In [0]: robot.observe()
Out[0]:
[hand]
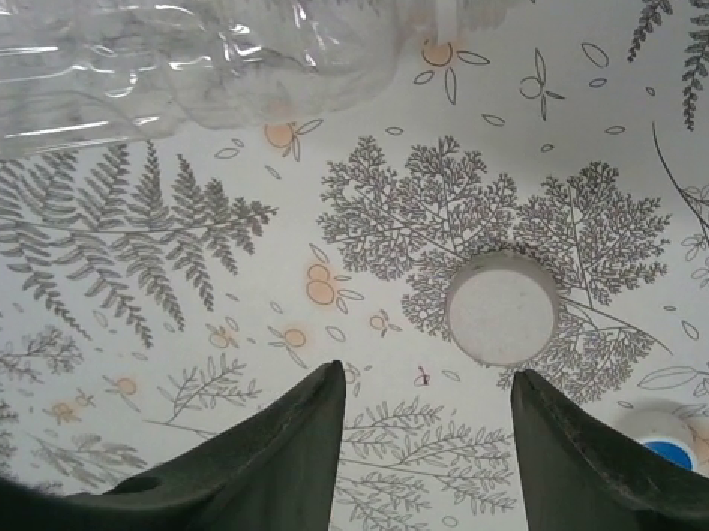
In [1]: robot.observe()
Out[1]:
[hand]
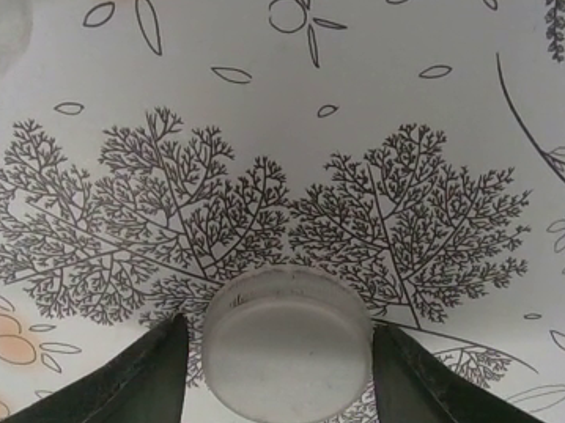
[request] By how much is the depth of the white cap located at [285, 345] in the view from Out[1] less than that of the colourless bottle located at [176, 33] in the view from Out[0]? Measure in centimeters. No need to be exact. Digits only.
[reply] 6
